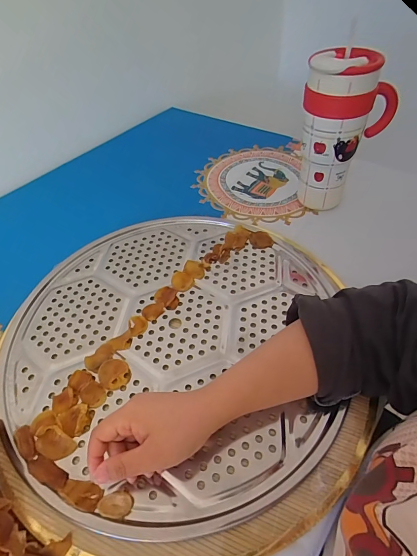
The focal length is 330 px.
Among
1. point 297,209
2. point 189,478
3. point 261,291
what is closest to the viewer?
point 189,478

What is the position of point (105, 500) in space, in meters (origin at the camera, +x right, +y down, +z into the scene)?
(-0.100, 0.216, 0.322)

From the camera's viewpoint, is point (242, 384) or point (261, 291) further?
point (261, 291)

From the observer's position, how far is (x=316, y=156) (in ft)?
1.77

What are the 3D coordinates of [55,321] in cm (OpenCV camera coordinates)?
(-21.6, 6.2, 47.0)

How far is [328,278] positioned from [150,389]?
0.30m

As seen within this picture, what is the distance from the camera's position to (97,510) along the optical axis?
32.0 centimetres

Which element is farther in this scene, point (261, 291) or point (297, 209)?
point (297, 209)

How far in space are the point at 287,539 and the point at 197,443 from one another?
0.12m

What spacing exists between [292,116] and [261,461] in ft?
2.21

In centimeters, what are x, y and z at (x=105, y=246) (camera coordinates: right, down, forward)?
(-18.0, -5.5, 57.8)

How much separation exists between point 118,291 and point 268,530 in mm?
349

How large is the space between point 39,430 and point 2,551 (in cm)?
10.4

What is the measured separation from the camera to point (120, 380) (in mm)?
409

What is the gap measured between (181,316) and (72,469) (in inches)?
8.49

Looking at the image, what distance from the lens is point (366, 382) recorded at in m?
0.35

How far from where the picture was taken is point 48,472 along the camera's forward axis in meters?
0.34

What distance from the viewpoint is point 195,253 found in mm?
548

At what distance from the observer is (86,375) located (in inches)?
16.14

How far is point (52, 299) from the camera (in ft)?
1.64

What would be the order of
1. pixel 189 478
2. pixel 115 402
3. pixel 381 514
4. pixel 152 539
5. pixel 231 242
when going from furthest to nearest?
pixel 231 242 → pixel 115 402 → pixel 189 478 → pixel 152 539 → pixel 381 514

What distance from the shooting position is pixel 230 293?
49.0cm
